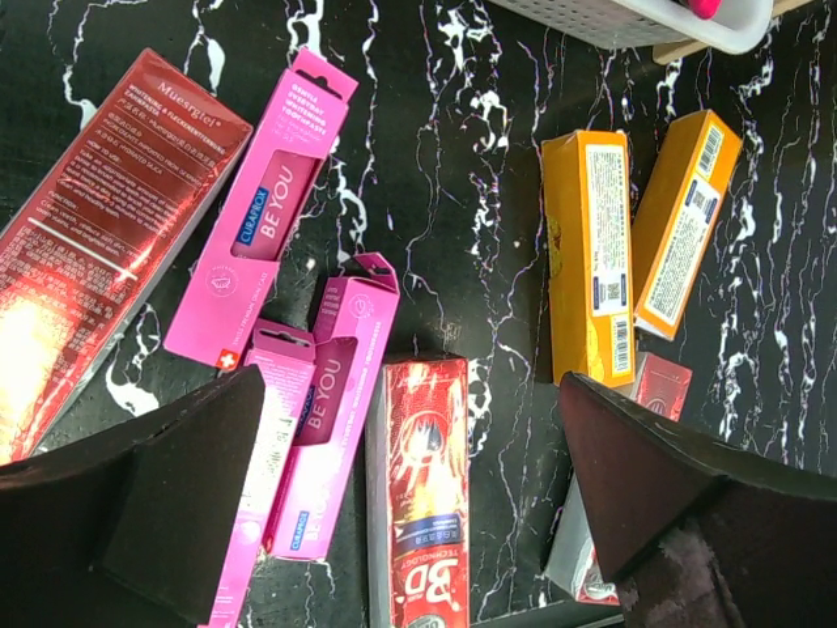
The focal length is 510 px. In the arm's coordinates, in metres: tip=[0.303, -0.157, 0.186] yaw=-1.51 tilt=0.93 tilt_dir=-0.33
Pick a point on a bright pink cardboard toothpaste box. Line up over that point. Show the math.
Bright pink cardboard toothpaste box: at (283, 349)
Where the gripper would land: (292, 344)
Gap right in the picture ≈ -0.006 m
Gap up in the picture ≈ -0.003 m
Picture right, in the arm's axes = (cos(yaw), sin(yaw)) = (cos(-1.51), sin(-1.51)) = (0.061, -0.998)
Picture up, in the arm's axes = (-sin(yaw), cos(yaw)) = (0.998, 0.061)
Move = gap right × picture right + gap up × picture up = -0.006 × (0.061, -0.998) + (-0.003) × (0.998, 0.061) = (-0.003, 0.006) m
Goal = tip + move = (0.303, -0.157) + (-0.003, 0.006) = (0.300, -0.151) m
Distance to move = √((-0.003)² + 0.006²) = 0.007 m
Lined up before the move (within 0.02 m)? 0.007 < 0.02, so yes
